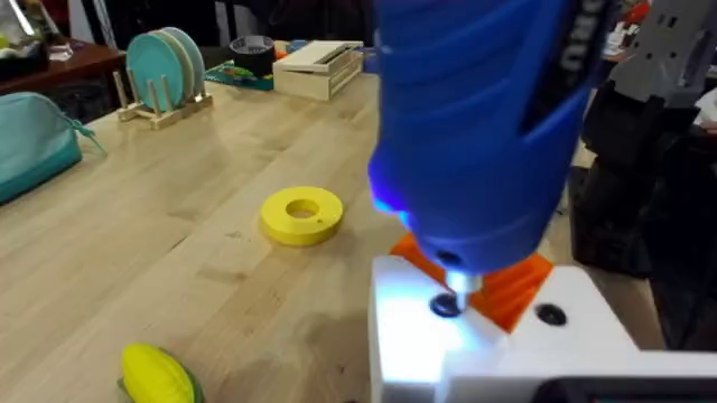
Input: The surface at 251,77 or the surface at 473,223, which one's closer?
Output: The surface at 473,223
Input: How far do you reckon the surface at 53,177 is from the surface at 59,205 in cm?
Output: About 7.0 cm
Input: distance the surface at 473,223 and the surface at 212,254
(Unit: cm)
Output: About 35.1 cm
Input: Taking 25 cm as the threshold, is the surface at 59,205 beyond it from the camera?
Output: Yes
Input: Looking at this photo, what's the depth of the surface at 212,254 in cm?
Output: About 41.0 cm
